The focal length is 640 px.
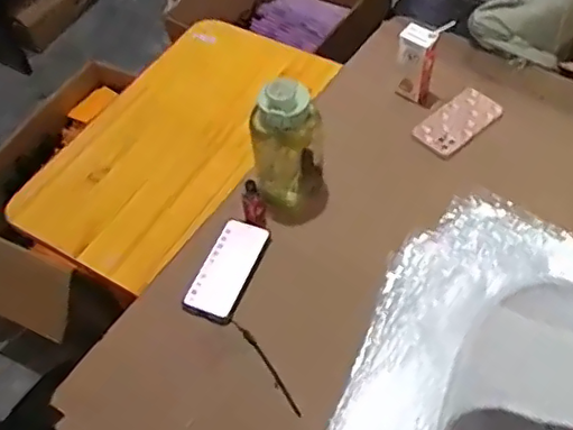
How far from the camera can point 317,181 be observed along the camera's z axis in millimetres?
1022

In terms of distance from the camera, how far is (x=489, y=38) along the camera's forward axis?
1.25 m

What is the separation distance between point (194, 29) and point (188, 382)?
759mm

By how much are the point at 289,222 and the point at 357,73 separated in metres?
0.38

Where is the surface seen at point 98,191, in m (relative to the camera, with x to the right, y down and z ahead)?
(-0.319, -0.040, 1.095)

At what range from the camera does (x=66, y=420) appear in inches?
33.11

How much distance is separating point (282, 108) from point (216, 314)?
31.0 centimetres

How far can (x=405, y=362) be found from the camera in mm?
583

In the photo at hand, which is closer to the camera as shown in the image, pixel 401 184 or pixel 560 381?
pixel 560 381

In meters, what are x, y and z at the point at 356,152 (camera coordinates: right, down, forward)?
(0.141, -0.127, 1.293)

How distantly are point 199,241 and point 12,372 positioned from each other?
94.1 centimetres

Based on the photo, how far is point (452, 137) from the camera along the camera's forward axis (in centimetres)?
110.1

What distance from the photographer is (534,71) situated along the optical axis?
47.67 inches

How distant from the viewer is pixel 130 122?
1.17m

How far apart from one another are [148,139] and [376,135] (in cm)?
44.9

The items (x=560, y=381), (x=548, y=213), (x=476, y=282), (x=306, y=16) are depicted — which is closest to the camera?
(x=560, y=381)

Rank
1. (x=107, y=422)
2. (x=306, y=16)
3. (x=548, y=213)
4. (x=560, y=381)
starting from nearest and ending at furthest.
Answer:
(x=560, y=381) < (x=107, y=422) < (x=548, y=213) < (x=306, y=16)

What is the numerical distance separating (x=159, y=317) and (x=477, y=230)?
0.48 m

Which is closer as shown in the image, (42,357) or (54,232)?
(54,232)

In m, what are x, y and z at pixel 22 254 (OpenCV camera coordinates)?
(-0.694, 0.103, 1.712)

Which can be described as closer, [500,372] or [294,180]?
[500,372]

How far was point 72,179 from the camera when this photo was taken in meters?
1.11

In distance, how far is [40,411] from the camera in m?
1.12
